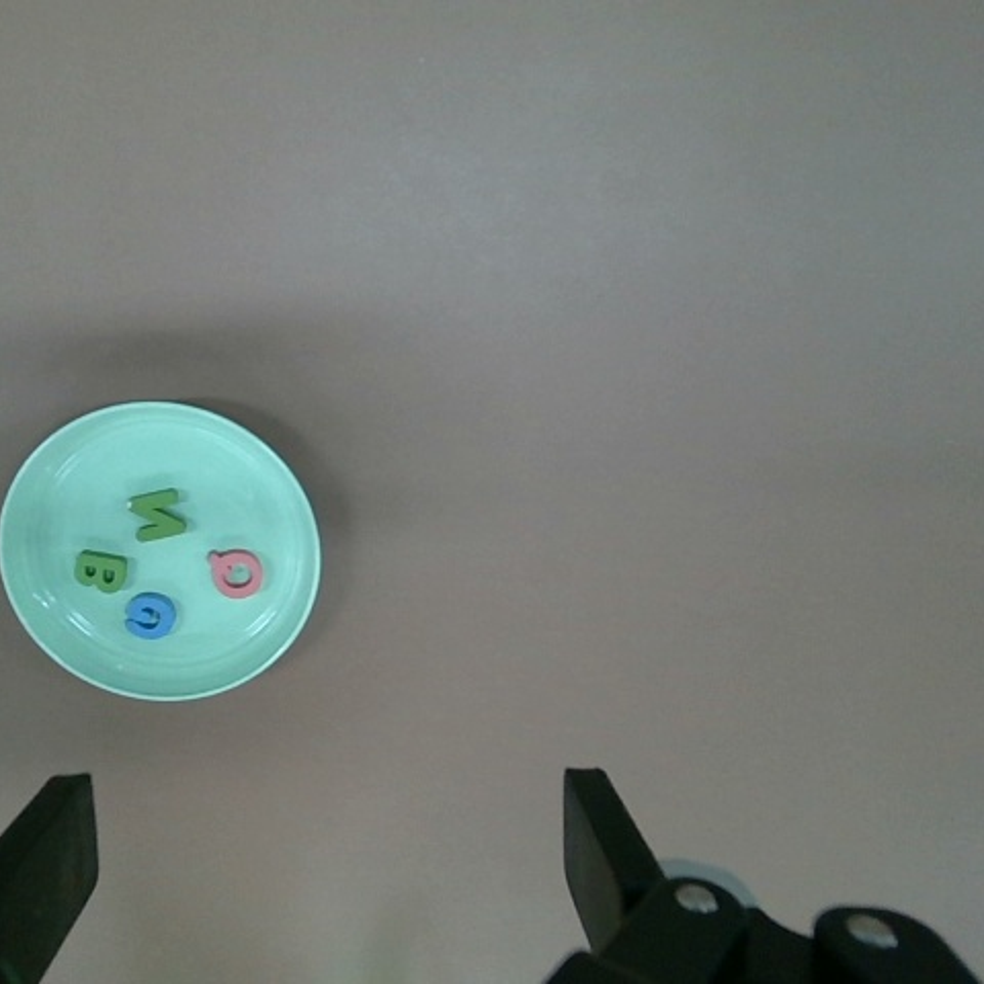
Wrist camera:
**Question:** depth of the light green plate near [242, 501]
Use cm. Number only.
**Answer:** 50.9

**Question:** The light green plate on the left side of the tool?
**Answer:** yes

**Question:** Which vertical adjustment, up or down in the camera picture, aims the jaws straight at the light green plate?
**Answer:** up

